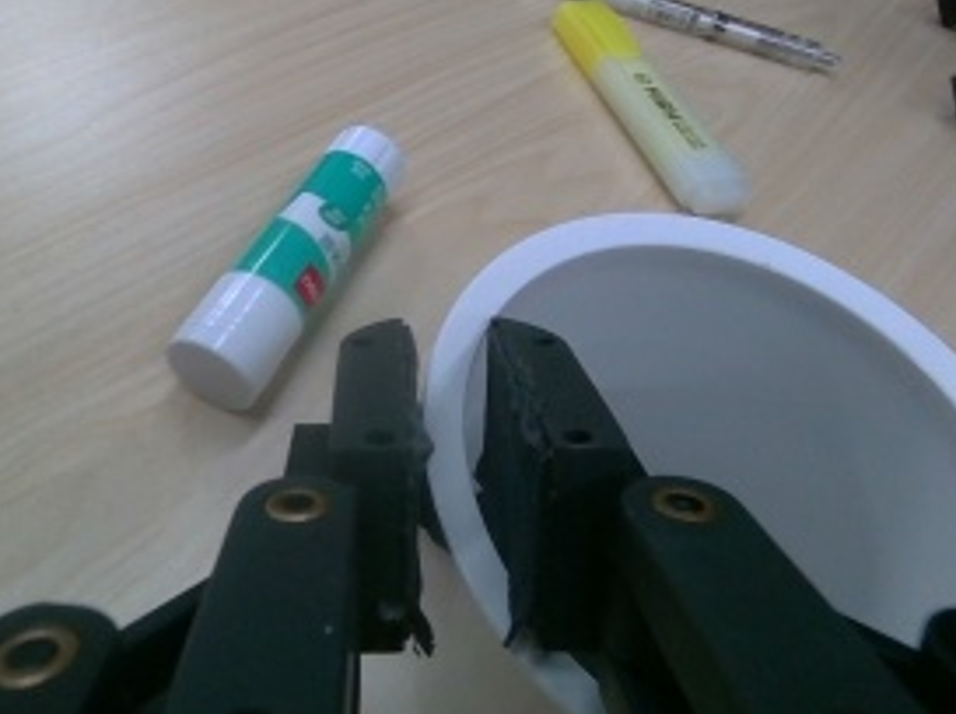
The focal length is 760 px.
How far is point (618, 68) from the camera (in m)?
0.299
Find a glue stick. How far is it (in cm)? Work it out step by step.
Location: (285, 264)
Edges: (257, 237), (330, 298)
Size in pixels = sqrt((330 - 257)^2 + (298 - 237)^2) = 95 px
Actual size ≈ 2.6 cm
Distance = focal length * actual size / size in pixels = 760 * 2.6 / 95 = 20.8 cm
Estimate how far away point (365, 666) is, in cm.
16.9
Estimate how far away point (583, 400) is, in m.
0.085
